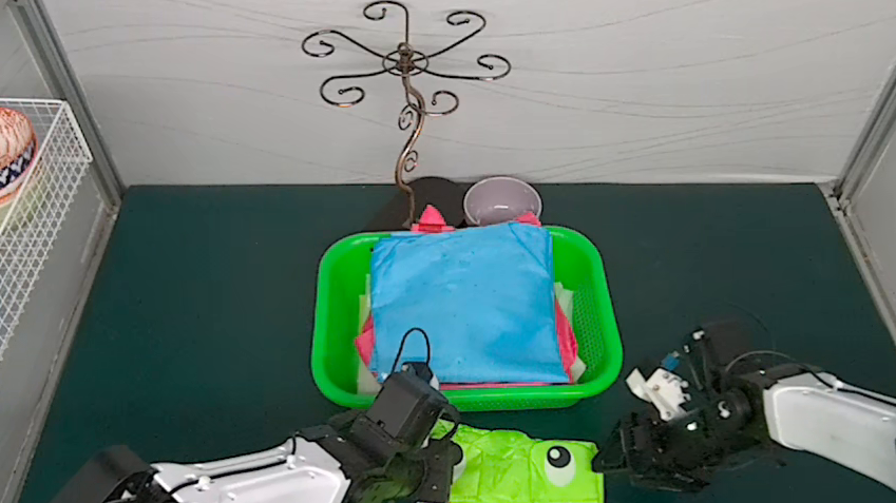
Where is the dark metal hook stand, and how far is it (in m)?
(407, 63), 0.933 m
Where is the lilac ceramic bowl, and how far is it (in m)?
(487, 200), 1.153 m
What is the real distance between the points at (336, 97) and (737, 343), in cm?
50.7
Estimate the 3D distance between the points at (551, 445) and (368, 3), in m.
0.605
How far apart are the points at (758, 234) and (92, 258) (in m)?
1.037
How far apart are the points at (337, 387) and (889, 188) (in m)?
0.897
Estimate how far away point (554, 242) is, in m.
1.046
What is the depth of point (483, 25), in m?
0.970
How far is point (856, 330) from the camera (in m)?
1.088
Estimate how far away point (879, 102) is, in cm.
113.4
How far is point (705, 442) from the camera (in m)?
0.796
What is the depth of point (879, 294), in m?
1.157
